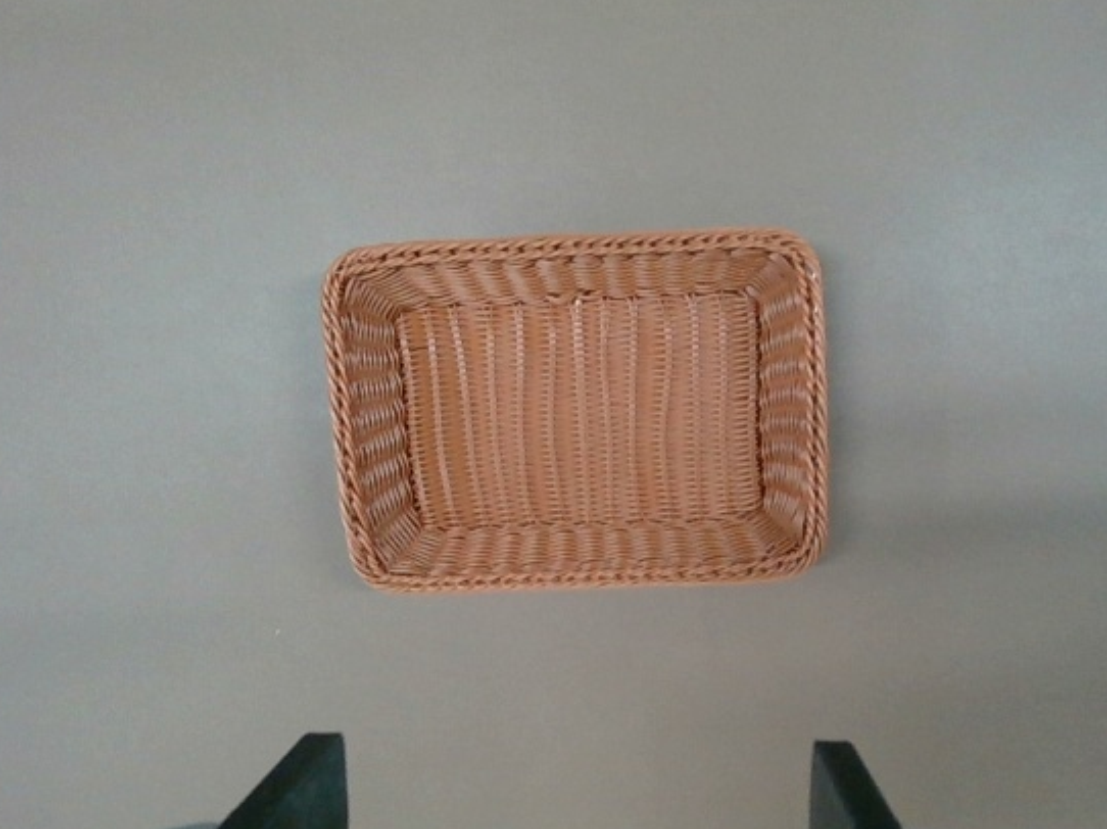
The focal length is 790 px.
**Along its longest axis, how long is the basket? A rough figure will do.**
14 inches

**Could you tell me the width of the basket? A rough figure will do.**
10 inches

